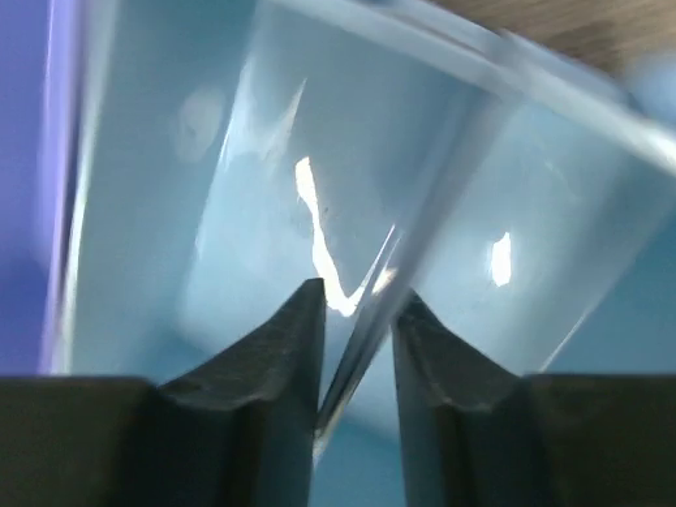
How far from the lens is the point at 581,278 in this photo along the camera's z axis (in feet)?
0.556

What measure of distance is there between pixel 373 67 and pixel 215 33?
0.183 ft

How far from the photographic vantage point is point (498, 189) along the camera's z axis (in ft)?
0.538

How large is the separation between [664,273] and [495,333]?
2.36 inches

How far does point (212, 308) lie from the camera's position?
22.3 cm

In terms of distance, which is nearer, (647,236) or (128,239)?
(647,236)

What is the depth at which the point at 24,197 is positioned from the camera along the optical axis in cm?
22.1

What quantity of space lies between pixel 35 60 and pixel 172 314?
0.374ft

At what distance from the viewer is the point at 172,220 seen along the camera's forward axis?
0.669 ft

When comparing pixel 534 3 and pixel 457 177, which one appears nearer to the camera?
pixel 534 3

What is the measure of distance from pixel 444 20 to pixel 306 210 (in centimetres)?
8.0

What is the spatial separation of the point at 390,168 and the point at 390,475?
0.443 ft

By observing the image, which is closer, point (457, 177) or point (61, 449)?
point (61, 449)

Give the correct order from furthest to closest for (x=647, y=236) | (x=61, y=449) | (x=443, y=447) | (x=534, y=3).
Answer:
1. (x=647, y=236)
2. (x=534, y=3)
3. (x=443, y=447)
4. (x=61, y=449)

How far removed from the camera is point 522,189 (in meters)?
0.162

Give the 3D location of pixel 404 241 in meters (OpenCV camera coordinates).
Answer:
(0.024, -0.004, 0.181)

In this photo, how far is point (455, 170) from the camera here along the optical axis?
0.166m

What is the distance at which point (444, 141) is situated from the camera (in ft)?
0.533

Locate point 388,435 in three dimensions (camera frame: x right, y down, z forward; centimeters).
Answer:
(2.3, 8.0, 22.6)

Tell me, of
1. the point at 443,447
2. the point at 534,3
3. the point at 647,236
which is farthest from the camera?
the point at 647,236

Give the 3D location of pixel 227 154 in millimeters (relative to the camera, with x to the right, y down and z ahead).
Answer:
(-41, -37, 191)

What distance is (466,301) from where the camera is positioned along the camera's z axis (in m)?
0.184

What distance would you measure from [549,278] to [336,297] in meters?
0.078
